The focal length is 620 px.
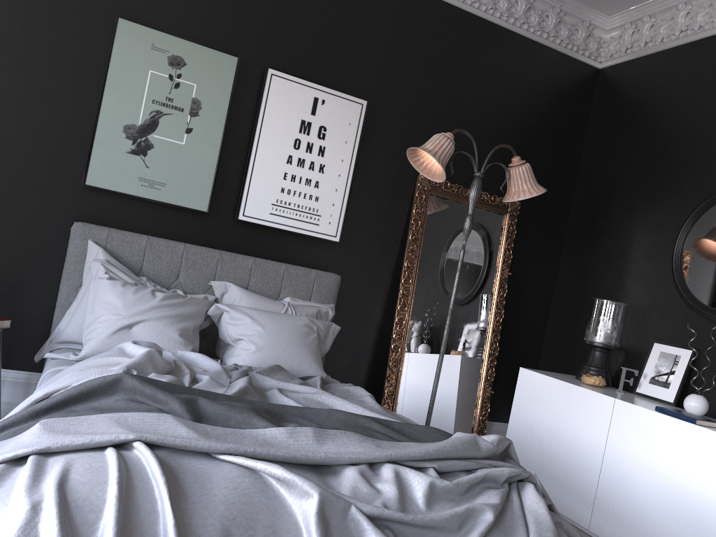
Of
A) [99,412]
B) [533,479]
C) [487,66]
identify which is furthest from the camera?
[487,66]

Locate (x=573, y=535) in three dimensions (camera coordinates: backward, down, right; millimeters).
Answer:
(-2205, 907, 765)

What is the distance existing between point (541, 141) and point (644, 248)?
1.26 metres

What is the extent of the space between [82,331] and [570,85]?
4.32 m

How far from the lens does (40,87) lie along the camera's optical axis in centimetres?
373

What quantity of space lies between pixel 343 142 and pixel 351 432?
270 cm

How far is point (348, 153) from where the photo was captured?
4.51 meters

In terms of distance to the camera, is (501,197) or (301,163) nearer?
(301,163)

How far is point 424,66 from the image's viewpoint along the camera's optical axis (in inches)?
187

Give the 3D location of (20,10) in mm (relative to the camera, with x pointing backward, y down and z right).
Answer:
(-3652, -1595, -1987)

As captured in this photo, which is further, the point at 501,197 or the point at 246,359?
the point at 501,197

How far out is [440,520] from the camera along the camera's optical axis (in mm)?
1896

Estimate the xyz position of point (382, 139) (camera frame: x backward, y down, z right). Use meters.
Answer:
(-4.67, -1.06, 0.19)

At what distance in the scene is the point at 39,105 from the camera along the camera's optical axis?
3.73 metres

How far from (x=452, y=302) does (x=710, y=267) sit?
1.72 metres

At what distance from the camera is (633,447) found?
3.68m

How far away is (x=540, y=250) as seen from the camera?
17.6 feet

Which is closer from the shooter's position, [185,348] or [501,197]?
[185,348]

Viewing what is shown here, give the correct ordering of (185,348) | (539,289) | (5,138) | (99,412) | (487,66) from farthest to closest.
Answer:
(539,289), (487,66), (5,138), (185,348), (99,412)

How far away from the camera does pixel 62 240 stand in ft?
12.6

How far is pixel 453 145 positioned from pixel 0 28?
2.81 meters

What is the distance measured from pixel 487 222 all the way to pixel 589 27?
1.92m

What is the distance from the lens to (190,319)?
141 inches
